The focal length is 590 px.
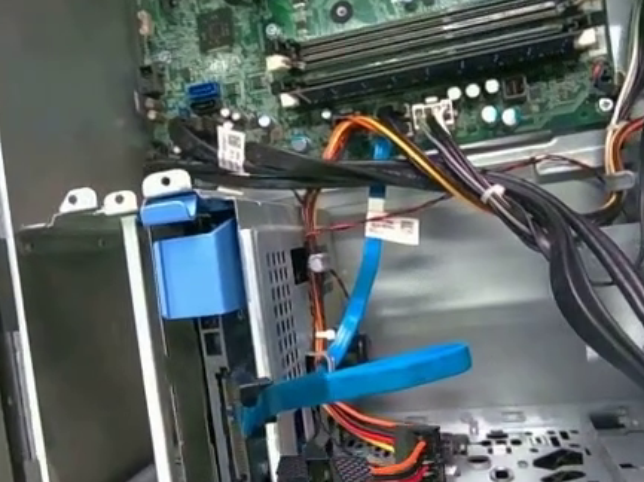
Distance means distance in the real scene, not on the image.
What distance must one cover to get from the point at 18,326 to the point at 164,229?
0.06m

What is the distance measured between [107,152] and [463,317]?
0.21 m

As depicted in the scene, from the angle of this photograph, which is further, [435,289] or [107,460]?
[435,289]

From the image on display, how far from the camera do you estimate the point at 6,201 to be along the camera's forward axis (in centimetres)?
19.3

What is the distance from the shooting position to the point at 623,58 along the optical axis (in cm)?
29.2

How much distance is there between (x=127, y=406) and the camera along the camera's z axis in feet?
0.92

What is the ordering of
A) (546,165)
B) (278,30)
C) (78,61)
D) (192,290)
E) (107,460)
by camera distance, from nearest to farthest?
(192,290)
(107,460)
(78,61)
(546,165)
(278,30)

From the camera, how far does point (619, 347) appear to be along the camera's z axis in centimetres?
19.1

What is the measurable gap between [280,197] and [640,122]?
0.532ft

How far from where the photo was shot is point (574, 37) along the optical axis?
272mm

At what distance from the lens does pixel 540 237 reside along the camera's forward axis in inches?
9.36

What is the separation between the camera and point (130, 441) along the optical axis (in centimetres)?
27.5

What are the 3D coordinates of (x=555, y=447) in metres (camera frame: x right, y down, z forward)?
(0.111, 0.098, 0.285)

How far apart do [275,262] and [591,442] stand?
0.581 ft

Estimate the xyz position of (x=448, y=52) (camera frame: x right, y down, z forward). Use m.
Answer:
(0.062, -0.093, 0.300)

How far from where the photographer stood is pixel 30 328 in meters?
0.20

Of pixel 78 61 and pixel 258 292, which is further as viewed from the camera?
pixel 78 61

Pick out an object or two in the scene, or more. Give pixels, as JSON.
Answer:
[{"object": "flat blue cable", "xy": [368, 372]}]
